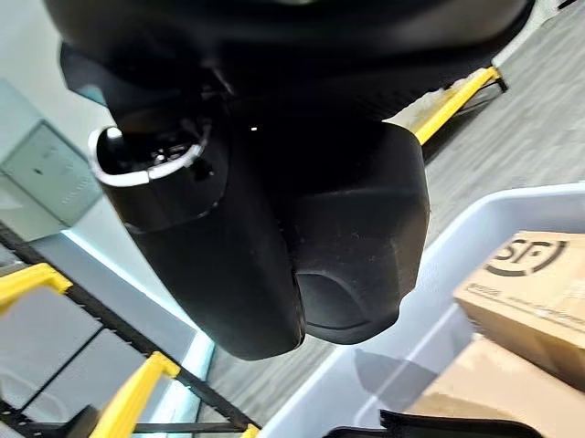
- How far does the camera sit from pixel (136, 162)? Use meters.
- Approx. 0.052 m.
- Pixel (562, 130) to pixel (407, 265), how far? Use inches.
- Approx. 57.7 in.
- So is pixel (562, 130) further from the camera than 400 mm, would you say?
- Yep.
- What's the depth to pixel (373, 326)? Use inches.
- Approx. 4.0 in.
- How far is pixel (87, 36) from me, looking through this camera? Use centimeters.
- Approx. 4.2 cm.
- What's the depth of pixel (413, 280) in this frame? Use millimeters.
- Approx. 94 mm.
